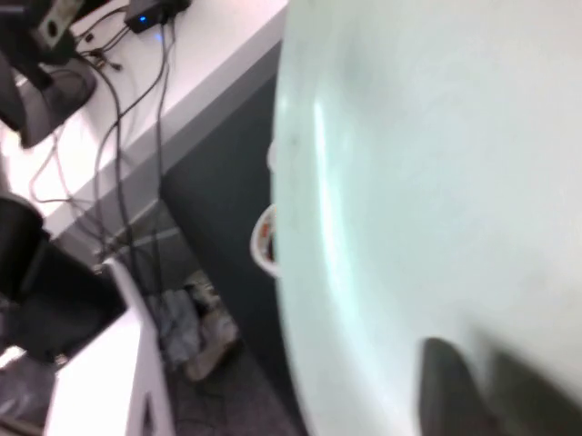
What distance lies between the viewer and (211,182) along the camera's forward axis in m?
0.645

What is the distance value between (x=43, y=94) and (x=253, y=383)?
0.864 metres

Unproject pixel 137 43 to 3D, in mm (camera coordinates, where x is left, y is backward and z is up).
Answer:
(245, -901, 304)

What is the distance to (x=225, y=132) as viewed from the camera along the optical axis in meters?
0.681

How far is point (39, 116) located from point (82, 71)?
0.099 metres

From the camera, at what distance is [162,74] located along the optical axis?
806 mm

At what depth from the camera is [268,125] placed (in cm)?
64.8

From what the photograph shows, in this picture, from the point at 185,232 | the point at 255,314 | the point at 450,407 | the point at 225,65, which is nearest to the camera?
the point at 450,407

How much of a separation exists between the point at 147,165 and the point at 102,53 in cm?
28.7

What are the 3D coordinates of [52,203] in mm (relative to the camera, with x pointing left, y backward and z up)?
(325, -763, 36)

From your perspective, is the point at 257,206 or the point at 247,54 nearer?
the point at 257,206

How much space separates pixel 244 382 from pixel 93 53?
0.876 metres

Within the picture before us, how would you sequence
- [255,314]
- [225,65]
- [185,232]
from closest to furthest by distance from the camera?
[255,314], [185,232], [225,65]

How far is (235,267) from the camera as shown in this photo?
558 millimetres

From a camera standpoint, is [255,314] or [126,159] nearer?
[255,314]

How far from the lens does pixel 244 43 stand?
754 mm

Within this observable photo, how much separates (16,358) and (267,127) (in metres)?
0.354

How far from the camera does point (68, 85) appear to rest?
2.876 feet

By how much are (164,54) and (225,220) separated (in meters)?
0.359

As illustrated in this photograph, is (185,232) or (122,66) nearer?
(185,232)

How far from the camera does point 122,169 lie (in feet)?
2.525

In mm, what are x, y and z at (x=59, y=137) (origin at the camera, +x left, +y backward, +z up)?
(351, -852, 142)

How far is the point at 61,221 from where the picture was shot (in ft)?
2.504
